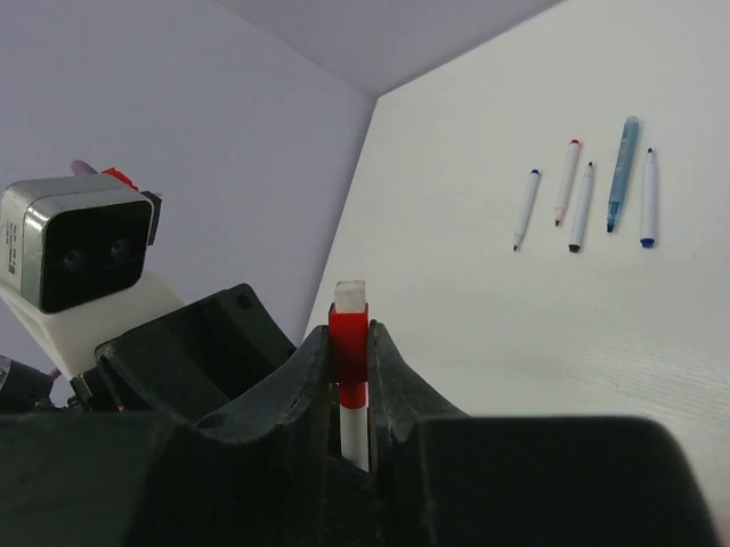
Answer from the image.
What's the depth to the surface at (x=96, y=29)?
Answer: 0.621 meters.
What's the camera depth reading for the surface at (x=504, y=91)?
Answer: 0.548 meters.
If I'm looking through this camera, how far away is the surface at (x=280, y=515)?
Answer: 0.062 meters.
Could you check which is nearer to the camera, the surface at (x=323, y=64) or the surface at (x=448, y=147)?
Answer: The surface at (x=448, y=147).
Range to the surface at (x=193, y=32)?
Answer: 0.688 meters.
